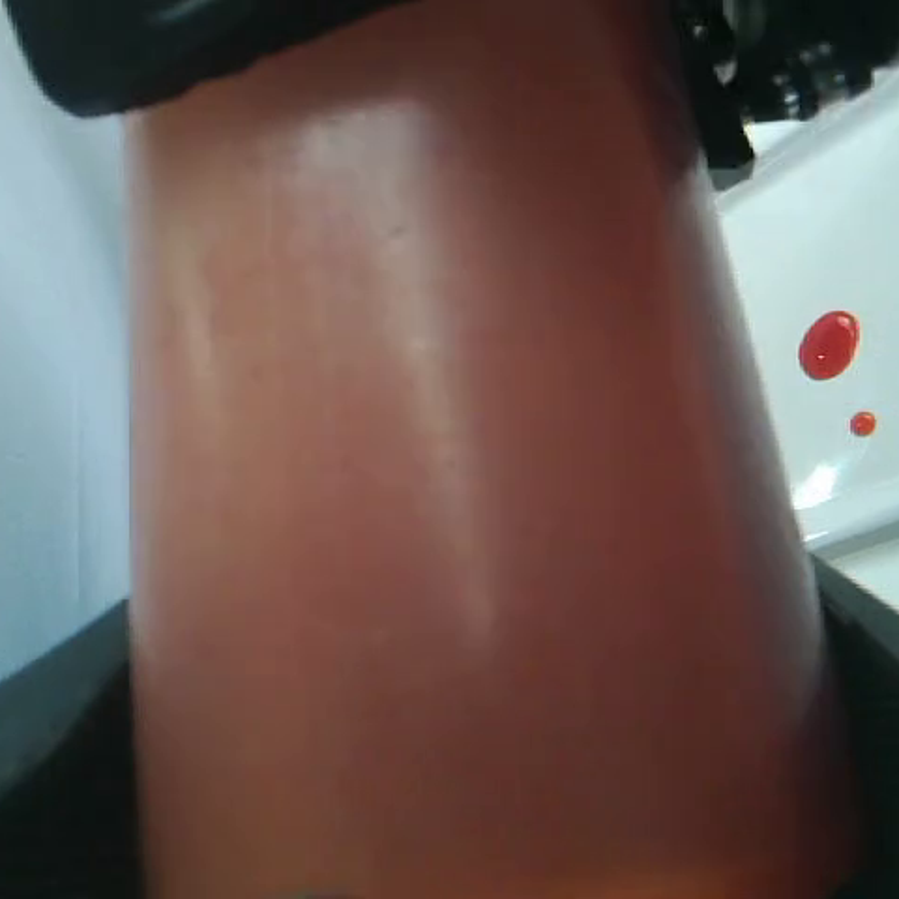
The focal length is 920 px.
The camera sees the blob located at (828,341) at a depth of 16.5 in.
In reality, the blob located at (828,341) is 1.3 in wide.
